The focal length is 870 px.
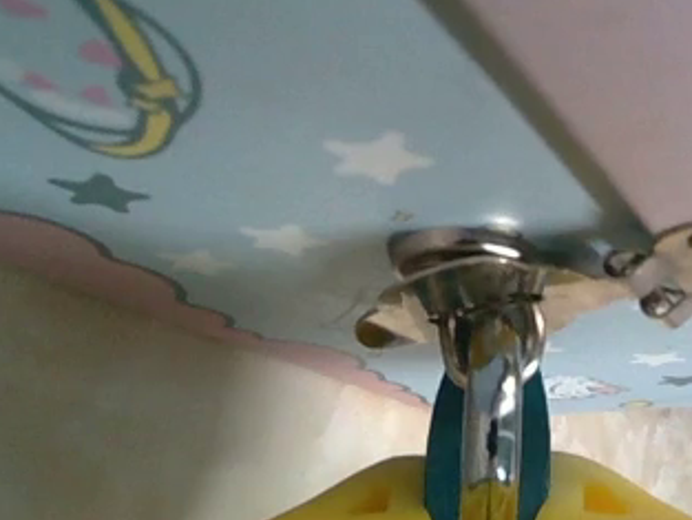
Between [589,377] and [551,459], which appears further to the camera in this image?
[589,377]

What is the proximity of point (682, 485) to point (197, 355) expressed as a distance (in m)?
0.230

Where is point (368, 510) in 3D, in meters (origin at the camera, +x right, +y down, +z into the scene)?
(0.002, 0.023, 0.083)

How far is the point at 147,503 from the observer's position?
98mm

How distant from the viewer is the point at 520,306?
0.252 ft

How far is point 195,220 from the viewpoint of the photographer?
0.243 feet

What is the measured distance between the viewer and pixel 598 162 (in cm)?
6.1

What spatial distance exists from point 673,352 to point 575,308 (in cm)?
3.7

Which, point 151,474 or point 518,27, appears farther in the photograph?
point 151,474

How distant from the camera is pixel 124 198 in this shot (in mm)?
71

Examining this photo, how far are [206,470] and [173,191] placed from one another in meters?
0.048

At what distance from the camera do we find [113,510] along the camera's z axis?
3.73 inches

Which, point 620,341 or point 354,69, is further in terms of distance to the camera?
point 620,341

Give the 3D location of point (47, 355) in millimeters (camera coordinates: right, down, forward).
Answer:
(-29, 9, 90)

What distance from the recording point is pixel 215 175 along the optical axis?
0.066 metres

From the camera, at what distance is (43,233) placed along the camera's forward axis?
0.259ft
